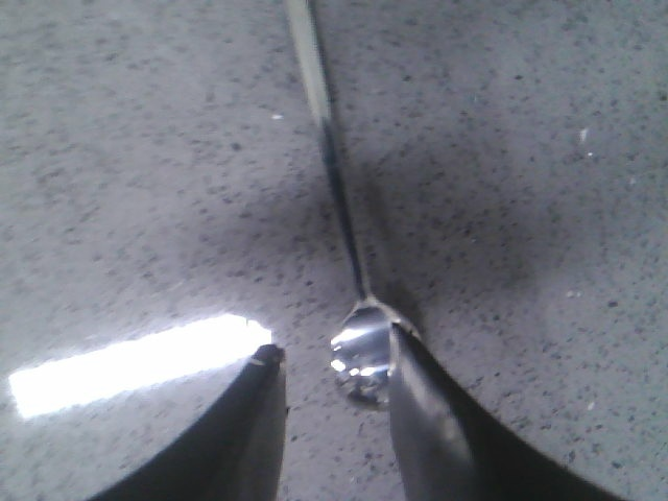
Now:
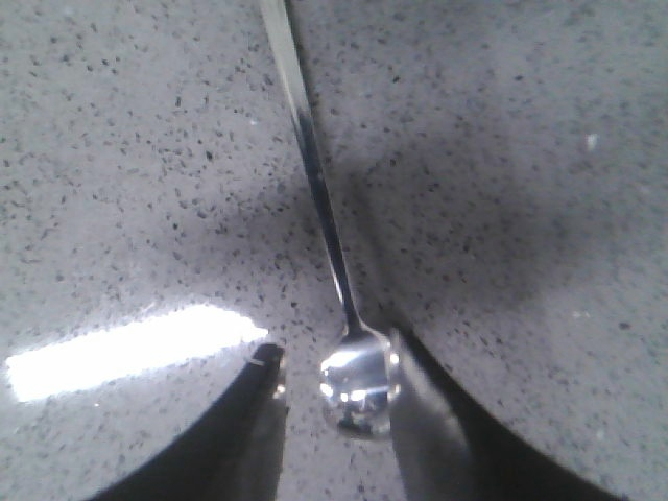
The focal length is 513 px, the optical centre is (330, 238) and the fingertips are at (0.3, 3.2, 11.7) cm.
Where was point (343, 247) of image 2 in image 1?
[356, 231]
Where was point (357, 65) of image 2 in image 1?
[372, 65]
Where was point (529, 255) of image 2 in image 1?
[525, 238]
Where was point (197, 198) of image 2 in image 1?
[224, 186]
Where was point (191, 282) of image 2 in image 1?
[216, 262]
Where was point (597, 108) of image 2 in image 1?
[589, 105]
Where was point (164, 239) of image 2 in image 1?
[192, 223]
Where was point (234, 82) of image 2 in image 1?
[260, 80]
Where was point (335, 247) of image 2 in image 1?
[348, 229]
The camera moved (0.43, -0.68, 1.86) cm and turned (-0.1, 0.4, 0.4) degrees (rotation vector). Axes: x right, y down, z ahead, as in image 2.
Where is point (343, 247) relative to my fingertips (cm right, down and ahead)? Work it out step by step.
In image 1: (356, 231)
Lens distortion: small
With the camera's turn undone = (356, 231) rotated by (0.1, -0.4, -0.4) degrees = (352, 230)
Parallax in y = 230 − 247 = -17 px
Pixels from centre = 230 − 238 = -8 px
Depth = (focal length × move down − pixels from centre × move ahead) ÷ parallax = (513 × (-0.68) − (-8) × 1.86) ÷ (-17) = (-348.84 − (-14.88)) ÷ (-17) = -333.96 ÷ (-17) = 19.6 cm
Right of the camera = (x − centre x) × depth ÷ focal length = (343 − 330) × 19.6 ÷ 513 = 0.5 cm
Down from the camera = (y − centre y) × depth ÷ focal length = (247 − 238) × 19.6 ÷ 513 = 0.3 cm
From the fingertips = (right, down, depth) − fingertips = (0.5, 0.3, 19.6) − (0.3, 3.2, 11.7) = (0.2, -2.9, 7.9) cm
Between the fingers? no
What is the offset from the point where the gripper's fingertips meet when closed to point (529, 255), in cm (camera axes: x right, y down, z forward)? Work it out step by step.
In image 1: (525, 238)
Lens distortion: small
With the camera's turn undone = (525, 238) rotated by (0.1, -0.4, -0.4) degrees = (521, 236)
Parallax in y = 236 − 255 = -19 px
Pixels from centre = 236 − 238 = -2 px
Depth = (focal length × move down − pixels from centre × move ahead) ÷ parallax = (513 × (-0.68) − (-2) × 1.86) ÷ (-19) = (-348.84 − (-3.72)) ÷ (-19) = -345.12 ÷ (-19) = 18.2 cm
Right of the camera = (x − centre x) × depth ÷ focal length = (529 − 330) × 18.2 ÷ 513 = 7.1 cm
Down from the camera = (y − centre y) × depth ÷ focal length = (255 − 238) × 18.2 ÷ 513 = 0.6 cm
From the fingertips = (right, down, depth) − fingertips = (7.1, 0.6, 18.2) − (0.3, 3.2, 11.7) = (6.8, -2.6, 6.5) cm
Between the fingers? no
